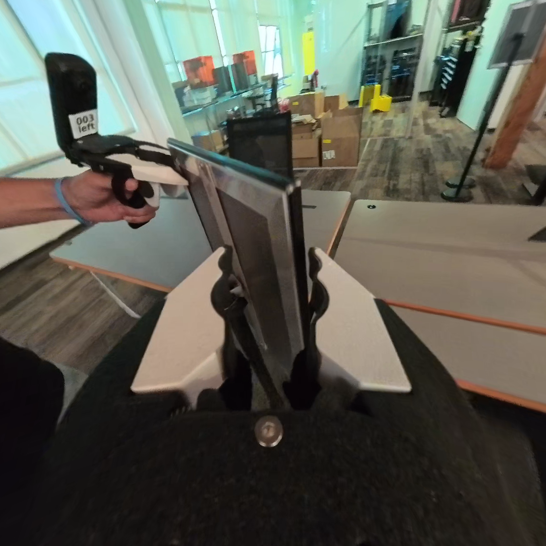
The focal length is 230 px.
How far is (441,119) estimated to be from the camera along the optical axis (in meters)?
4.023

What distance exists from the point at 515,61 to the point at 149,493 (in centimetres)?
268.9

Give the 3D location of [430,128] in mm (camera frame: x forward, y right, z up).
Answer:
(3770, 2586, 2380)

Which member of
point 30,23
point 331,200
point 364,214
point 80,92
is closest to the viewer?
point 80,92

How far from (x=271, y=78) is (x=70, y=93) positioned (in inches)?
240.98

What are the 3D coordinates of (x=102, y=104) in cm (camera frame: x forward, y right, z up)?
(306.7, -227.9, 225.2)

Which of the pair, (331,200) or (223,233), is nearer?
(223,233)

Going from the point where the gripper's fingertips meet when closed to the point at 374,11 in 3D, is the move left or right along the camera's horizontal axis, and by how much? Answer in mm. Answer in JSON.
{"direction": "right", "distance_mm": 2204}

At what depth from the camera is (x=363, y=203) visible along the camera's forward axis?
1026 millimetres

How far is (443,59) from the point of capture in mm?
4298

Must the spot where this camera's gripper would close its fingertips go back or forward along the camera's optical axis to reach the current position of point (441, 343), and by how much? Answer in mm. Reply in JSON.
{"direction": "forward", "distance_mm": 366}

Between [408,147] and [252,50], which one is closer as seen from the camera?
[408,147]

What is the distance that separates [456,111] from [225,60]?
4436 millimetres

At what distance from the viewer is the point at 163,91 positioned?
3417mm

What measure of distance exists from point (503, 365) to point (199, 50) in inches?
241.17

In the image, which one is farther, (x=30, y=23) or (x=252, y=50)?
(x=252, y=50)

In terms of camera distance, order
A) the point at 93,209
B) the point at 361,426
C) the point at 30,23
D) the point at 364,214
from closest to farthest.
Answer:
the point at 361,426
the point at 93,209
the point at 364,214
the point at 30,23

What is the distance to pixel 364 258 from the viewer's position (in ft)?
2.510

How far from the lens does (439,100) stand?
4583mm

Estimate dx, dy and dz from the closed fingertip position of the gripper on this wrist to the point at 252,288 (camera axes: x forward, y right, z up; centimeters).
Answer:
(11.9, -2.4, -3.4)

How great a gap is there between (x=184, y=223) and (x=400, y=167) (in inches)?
112.38

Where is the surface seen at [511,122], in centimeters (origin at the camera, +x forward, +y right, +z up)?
(216.8, 226.0, 142.5)

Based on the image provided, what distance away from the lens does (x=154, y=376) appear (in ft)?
0.211

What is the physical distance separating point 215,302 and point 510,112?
3379 mm

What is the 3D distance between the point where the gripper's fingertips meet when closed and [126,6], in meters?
4.535

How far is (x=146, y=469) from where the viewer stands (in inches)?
1.74

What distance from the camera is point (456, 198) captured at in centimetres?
211.6
